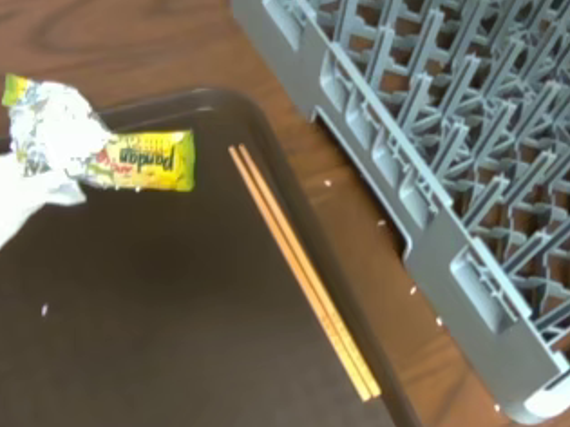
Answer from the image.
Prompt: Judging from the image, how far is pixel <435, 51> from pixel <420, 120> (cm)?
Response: 9 cm.

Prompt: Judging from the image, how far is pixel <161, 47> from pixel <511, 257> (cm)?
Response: 36 cm.

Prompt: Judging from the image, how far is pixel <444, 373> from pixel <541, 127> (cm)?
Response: 27 cm.

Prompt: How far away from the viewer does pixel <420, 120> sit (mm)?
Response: 538 mm.

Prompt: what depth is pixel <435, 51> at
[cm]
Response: 57 cm.

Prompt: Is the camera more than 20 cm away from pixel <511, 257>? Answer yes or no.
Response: Yes.

